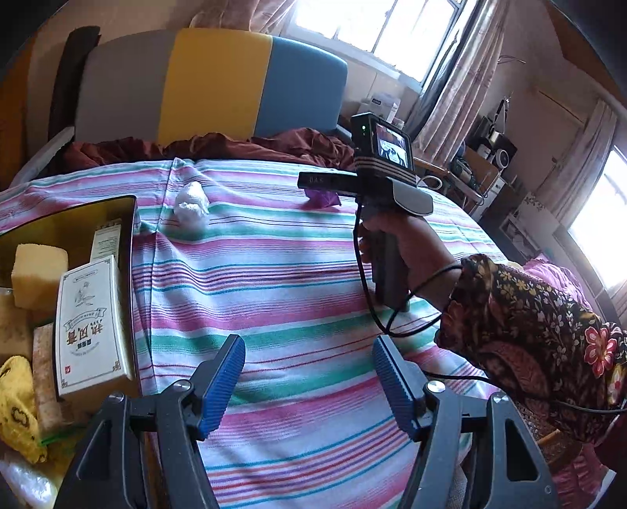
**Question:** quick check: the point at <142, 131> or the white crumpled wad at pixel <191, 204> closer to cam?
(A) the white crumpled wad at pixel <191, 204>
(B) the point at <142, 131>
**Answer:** (A)

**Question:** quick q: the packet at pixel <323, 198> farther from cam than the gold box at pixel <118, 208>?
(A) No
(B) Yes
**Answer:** (B)

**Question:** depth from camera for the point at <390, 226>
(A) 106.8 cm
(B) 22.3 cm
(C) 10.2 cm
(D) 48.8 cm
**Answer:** (B)

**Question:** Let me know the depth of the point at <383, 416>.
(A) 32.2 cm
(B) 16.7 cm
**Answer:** (B)

